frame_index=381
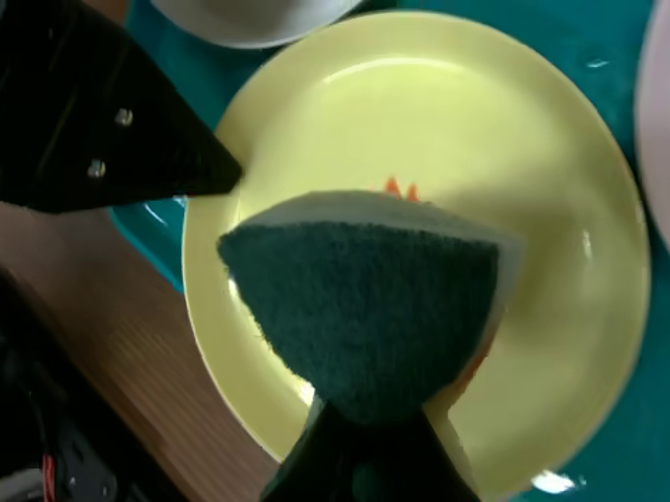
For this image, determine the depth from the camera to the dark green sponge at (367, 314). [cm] 8.3
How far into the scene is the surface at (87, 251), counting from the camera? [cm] 33.2
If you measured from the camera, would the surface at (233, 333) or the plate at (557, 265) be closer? plate at (557, 265)
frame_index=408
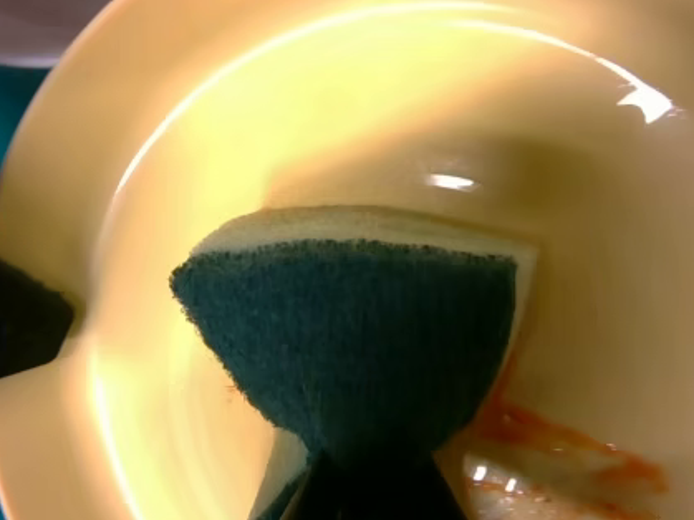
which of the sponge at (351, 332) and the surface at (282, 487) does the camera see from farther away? surface at (282, 487)
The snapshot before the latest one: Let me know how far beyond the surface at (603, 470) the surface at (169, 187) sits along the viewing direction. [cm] 3.3
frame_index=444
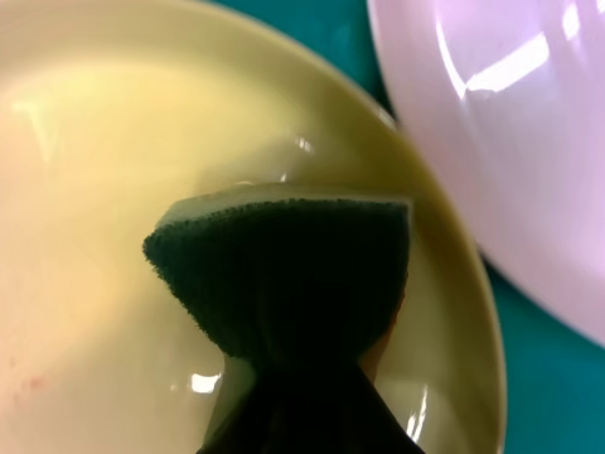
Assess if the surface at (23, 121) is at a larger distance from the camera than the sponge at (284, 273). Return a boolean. true
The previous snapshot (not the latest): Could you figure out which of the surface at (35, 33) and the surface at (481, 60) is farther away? surface at (35, 33)
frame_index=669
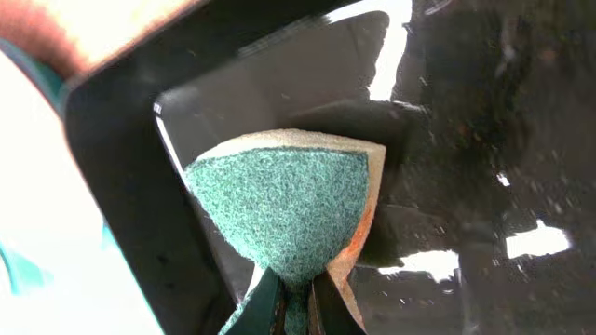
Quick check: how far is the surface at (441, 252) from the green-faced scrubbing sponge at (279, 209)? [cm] 7.5
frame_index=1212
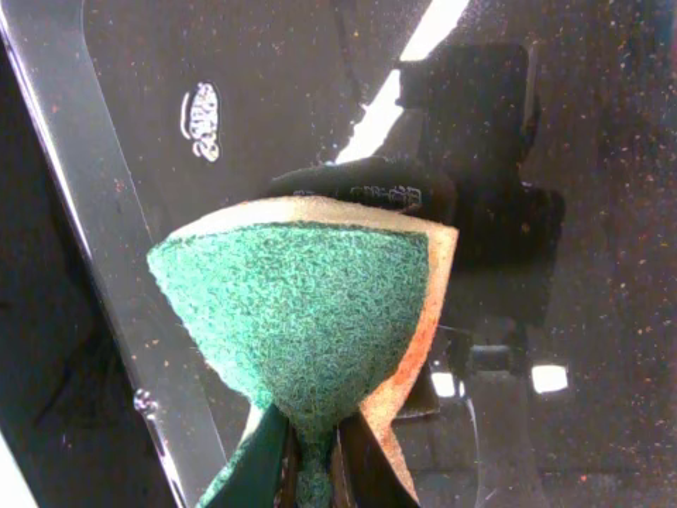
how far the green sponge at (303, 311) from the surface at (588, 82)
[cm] 7.7
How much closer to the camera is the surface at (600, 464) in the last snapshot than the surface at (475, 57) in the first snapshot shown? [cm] 3.3
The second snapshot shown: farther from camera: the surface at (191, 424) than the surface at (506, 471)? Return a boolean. true
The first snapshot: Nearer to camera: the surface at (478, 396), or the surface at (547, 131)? surface at (547, 131)
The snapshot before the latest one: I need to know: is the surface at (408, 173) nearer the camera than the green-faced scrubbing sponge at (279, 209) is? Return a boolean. false
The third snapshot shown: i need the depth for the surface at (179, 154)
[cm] 11.5
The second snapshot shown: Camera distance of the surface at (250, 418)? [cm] 12.1
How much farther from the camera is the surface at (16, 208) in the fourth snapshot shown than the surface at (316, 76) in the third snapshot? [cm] 14.9
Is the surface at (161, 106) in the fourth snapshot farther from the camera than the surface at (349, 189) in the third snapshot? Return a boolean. true
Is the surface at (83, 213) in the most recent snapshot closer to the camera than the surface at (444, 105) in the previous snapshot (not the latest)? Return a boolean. false
